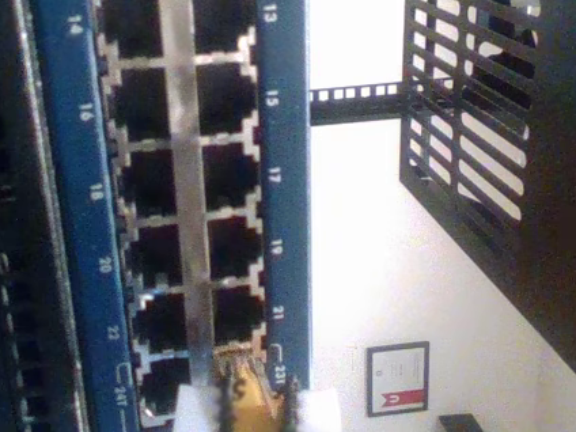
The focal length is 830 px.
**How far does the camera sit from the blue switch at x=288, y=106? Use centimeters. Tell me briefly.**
The distance from the camera to the blue switch at x=288, y=106 is 15 centimeters.

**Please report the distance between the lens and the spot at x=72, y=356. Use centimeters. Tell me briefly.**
In this image, the depth of the spot at x=72, y=356 is roughly 15 centimeters.

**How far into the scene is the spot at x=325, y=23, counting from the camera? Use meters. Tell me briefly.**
Seen from the camera, the spot at x=325, y=23 lies at a depth of 2.72 meters.

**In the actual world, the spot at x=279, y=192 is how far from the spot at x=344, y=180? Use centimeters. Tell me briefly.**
The spot at x=344, y=180 lies at a distance from the spot at x=279, y=192 of about 405 centimeters.

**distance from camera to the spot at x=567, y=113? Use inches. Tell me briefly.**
Seen from the camera, the spot at x=567, y=113 lies at a depth of 15 inches.

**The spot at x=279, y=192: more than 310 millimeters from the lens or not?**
no

